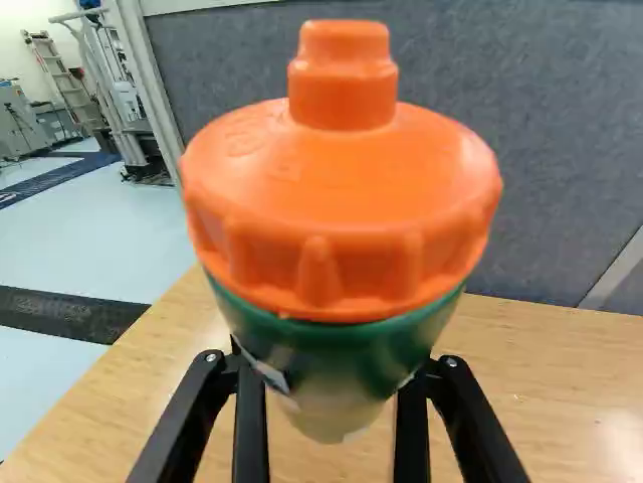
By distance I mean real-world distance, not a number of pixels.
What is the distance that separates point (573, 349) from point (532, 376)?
0.108m

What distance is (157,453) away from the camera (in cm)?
7.9

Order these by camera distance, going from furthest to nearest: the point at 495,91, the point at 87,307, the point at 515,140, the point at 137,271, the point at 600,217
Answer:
the point at 137,271, the point at 87,307, the point at 600,217, the point at 515,140, the point at 495,91

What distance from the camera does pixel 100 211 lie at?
2.273 m

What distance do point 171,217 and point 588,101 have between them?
2.553 metres

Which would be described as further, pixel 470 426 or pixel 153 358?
pixel 153 358

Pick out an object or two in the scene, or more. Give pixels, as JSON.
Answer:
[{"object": "ribbed orange screw cap", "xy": [342, 210]}]

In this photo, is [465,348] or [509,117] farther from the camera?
[465,348]

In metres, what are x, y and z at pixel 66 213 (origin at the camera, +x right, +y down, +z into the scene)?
(-2.544, -0.361, 2.246)

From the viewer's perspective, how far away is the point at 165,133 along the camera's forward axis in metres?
0.437

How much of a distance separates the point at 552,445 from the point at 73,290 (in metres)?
2.214

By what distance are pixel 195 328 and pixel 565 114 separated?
2.178 feet

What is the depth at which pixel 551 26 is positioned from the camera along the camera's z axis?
0.889 feet

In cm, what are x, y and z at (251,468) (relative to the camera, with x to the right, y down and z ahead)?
(-2.6, 7.1, 7.7)

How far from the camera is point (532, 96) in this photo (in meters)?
0.314

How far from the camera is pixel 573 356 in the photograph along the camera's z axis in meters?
0.382

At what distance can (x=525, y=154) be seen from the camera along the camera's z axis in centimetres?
35.5

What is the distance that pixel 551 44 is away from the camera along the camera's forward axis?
0.281m
